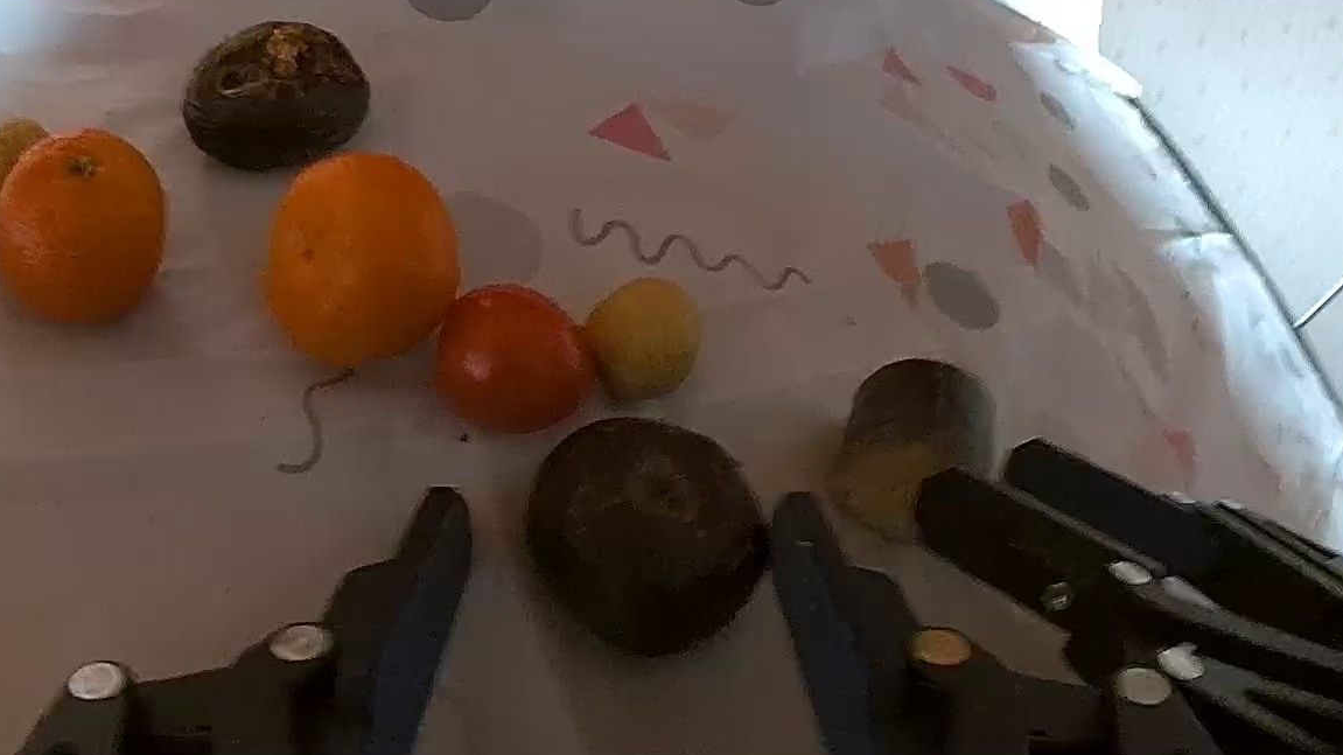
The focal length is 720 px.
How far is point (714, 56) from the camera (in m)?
0.258
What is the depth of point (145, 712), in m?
0.062
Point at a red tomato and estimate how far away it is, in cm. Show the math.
Position in the image: (509, 351)
Opposite edges: (438, 358), (589, 358)
Apparent size = 589 - 438 = 151 px
Real size ≈ 2.9 cm
Depth = focal length × real size / apparent size = 720 × 2.9 / 151 = 13.8 cm
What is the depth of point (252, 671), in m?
0.068
